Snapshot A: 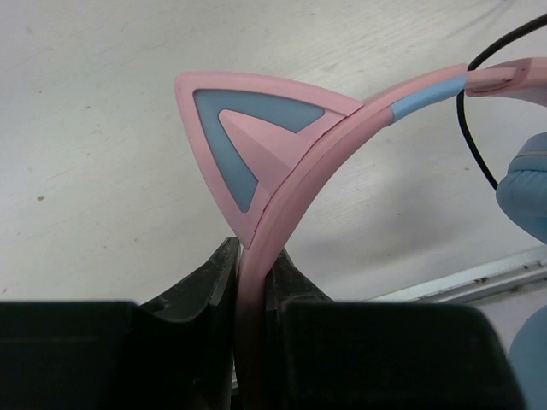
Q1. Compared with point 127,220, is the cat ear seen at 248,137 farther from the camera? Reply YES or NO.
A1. NO

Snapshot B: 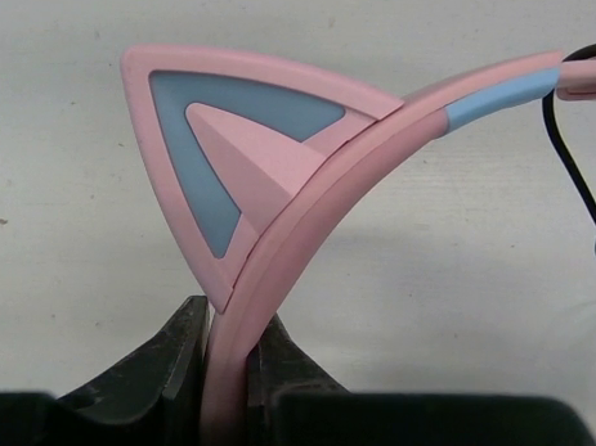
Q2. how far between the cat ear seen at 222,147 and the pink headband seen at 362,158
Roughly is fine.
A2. The distance is about 27mm.

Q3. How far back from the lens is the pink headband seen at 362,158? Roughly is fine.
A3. Looks like 98mm.

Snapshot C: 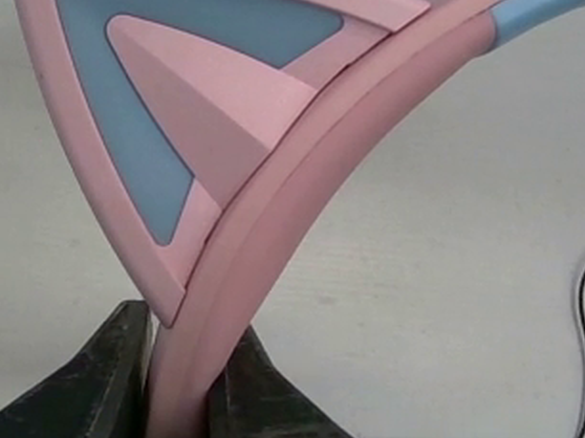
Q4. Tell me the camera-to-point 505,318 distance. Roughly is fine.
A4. Maybe 468mm.

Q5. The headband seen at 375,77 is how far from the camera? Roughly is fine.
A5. I'd estimate 98mm.

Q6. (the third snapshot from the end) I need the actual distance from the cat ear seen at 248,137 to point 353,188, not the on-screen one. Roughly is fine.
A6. That's roughly 217mm.

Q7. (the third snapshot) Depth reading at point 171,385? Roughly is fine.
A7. About 100mm.

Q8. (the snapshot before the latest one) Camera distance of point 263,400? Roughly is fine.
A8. Approximately 74mm.

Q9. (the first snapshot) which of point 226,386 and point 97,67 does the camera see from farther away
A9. Point 97,67 is deeper.

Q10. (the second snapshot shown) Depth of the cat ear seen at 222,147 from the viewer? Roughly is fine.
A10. Maybe 97mm.

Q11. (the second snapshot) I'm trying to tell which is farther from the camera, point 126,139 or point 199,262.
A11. Probably point 126,139.

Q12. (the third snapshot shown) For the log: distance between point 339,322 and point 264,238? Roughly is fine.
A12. Roughly 347mm.

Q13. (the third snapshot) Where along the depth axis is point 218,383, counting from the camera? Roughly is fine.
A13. About 101mm from the camera.

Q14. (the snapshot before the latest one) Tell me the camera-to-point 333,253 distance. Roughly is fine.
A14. It's 357mm away.

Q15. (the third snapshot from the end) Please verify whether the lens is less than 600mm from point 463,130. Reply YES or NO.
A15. YES

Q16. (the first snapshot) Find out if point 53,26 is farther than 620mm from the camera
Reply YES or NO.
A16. NO

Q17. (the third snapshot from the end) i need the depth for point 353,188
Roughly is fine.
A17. 298mm, roughly.

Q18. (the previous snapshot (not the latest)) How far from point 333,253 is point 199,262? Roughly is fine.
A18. Looks like 262mm.

